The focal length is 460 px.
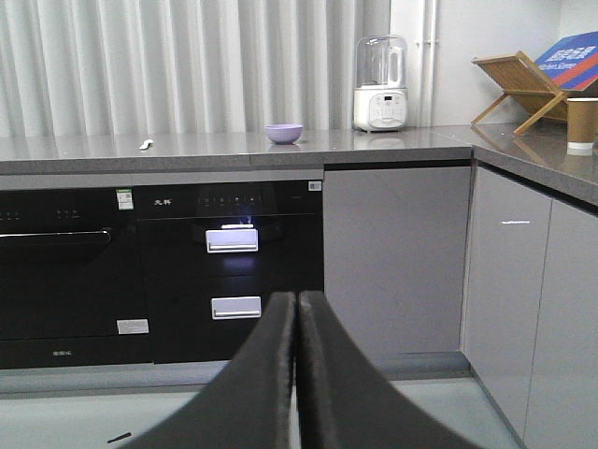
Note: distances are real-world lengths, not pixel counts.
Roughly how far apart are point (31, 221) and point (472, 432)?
57.96 inches

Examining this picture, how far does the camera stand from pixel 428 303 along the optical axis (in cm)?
155.8

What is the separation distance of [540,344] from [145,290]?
3.746 ft

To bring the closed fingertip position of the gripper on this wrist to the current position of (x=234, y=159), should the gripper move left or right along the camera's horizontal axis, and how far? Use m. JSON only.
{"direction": "left", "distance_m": 0.193}

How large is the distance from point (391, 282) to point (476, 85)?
38.92 inches

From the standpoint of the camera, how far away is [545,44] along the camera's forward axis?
6.349ft

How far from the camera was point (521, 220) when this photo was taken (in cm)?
114.6

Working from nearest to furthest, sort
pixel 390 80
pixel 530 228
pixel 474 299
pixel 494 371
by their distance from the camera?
pixel 530 228 < pixel 494 371 < pixel 474 299 < pixel 390 80

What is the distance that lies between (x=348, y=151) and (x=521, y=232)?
523mm

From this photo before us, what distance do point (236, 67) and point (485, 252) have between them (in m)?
1.206

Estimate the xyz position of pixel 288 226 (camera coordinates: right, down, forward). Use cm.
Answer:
(-3.2, 5.6, 146.8)

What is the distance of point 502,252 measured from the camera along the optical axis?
1264 mm

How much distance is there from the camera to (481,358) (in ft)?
4.747

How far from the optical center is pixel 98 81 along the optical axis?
198.4 cm

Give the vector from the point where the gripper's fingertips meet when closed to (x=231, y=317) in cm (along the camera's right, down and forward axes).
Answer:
(-22.4, 33.2, 142.9)

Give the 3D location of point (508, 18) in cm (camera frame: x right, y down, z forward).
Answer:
(85.6, -77.7, 190.3)

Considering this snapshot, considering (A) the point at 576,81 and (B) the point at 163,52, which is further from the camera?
(B) the point at 163,52

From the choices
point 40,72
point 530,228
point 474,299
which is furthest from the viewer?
point 40,72

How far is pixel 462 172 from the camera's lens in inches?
56.45

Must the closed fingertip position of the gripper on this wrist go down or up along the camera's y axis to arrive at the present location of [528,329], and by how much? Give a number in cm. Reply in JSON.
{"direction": "down", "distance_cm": 26.5}

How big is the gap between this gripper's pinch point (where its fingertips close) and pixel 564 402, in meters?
1.113

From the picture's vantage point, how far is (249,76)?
1967 mm

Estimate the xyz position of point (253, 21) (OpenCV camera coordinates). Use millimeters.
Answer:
(-183, -770, 1908)

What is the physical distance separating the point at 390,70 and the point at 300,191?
701mm

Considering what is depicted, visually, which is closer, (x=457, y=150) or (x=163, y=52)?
(x=457, y=150)

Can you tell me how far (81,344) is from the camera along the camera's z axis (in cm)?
155.3

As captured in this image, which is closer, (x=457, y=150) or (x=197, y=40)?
(x=457, y=150)
